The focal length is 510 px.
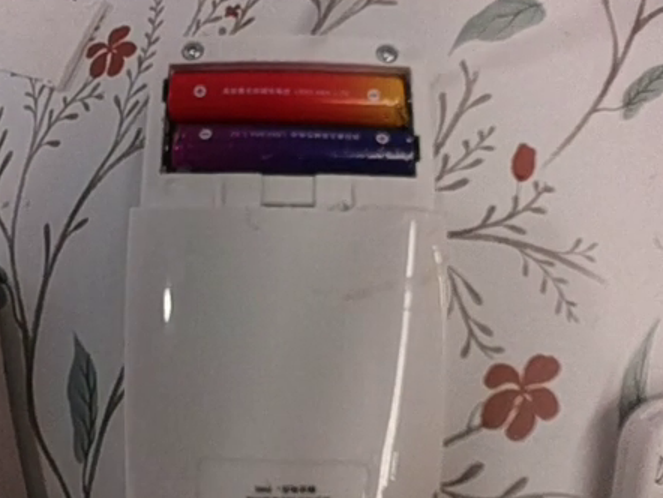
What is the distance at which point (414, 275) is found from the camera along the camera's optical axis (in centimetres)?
8.3

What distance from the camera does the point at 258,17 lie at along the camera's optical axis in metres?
0.111

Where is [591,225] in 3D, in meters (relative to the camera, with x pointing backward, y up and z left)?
(-0.100, 0.006, -0.056)

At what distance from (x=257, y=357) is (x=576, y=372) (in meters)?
0.066

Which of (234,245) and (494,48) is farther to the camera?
(494,48)

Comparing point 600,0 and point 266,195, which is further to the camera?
point 600,0

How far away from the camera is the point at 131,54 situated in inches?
4.41

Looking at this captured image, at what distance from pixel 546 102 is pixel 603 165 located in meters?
0.019

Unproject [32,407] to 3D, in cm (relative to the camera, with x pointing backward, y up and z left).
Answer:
(-10.2, -3.7, 7.0)

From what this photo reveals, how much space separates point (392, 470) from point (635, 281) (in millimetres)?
66

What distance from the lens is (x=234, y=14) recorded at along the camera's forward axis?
11.2 centimetres

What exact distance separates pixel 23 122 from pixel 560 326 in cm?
13.5

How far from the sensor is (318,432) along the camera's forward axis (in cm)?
7.8

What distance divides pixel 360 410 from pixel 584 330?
0.052 metres

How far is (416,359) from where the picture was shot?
81mm

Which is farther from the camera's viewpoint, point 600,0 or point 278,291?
point 600,0

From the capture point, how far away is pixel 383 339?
81 millimetres

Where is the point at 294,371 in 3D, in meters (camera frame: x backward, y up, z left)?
(-0.079, -0.019, 0.006)

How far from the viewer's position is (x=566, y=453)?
0.094 meters

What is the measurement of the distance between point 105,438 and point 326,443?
0.055 m

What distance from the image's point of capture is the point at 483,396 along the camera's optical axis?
97 mm
